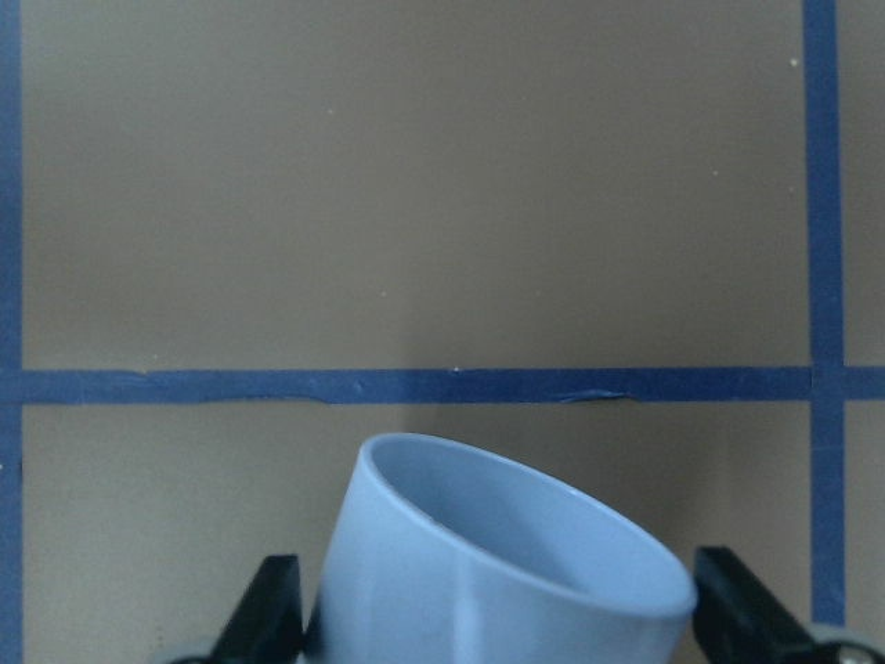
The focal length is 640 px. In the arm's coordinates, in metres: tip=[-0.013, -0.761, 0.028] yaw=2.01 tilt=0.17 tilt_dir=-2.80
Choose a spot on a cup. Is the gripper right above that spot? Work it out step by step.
Cup: at (484, 554)
Going straight down, the gripper lands at: (493, 565)
Error right in the picture ≈ -0.004 m
Error up in the picture ≈ 0.014 m
Picture right, in the arm's axes = (cos(yaw), sin(yaw)) = (cos(2.01), sin(2.01)) = (-0.425, 0.905)
Picture up, in the arm's axes = (-sin(yaw), cos(yaw)) = (-0.905, -0.425)
Move = error right × picture right + error up × picture up = -0.004 × (-0.425, 0.905) + 0.014 × (-0.905, -0.425) = (-0.011, -0.010) m
New position = tip + move = (-0.013, -0.761) + (-0.011, -0.010) = (-0.024, -0.771) m
Distance to move = √((-0.011)² + (-0.010)²) = 0.015 m
Lined up (within 0.02 m)? 0.015 < 0.02, so yes
